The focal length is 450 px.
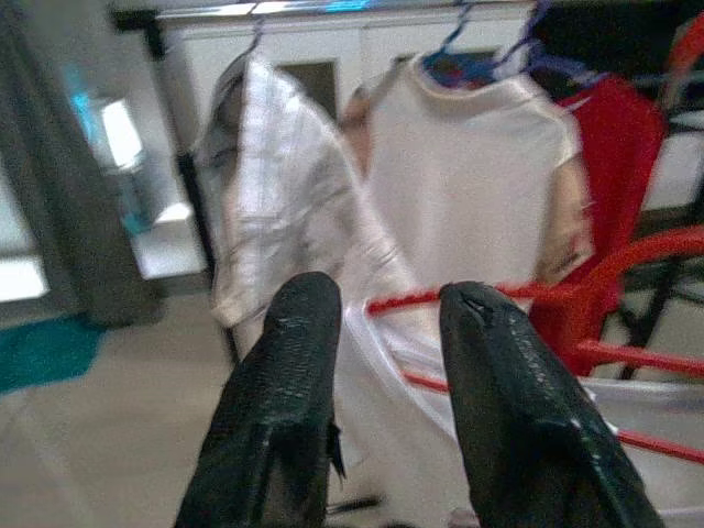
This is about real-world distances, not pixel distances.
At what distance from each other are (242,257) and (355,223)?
16.4 centimetres

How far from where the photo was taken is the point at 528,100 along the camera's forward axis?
54.2 centimetres

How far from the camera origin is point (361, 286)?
0.567 metres

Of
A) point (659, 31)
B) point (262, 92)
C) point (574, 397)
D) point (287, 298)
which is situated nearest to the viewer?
point (574, 397)

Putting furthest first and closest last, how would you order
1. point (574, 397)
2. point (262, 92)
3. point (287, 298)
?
1. point (262, 92)
2. point (287, 298)
3. point (574, 397)

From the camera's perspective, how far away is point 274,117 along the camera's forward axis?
20.76 inches

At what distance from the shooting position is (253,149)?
1.769ft

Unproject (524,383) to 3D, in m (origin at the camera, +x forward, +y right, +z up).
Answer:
(0.065, 0.024, -0.017)

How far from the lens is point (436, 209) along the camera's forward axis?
67.9 centimetres

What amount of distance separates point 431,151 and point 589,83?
8.47 inches

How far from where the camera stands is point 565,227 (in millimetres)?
557

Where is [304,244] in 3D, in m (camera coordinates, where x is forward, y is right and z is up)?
(0.618, -0.073, 0.029)

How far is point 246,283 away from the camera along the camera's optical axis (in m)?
0.616

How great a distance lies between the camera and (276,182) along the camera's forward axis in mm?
549

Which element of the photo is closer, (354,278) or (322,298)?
(322,298)

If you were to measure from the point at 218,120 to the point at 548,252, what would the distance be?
0.488m

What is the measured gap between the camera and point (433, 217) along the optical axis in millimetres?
685

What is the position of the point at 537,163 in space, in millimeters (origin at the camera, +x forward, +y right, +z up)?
(568, 225, 129)

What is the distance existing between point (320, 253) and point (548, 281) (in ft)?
1.039

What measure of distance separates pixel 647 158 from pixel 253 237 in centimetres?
50.7

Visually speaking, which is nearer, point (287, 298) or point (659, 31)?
point (287, 298)

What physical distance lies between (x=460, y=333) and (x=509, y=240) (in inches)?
22.90

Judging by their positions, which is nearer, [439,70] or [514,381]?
[514,381]
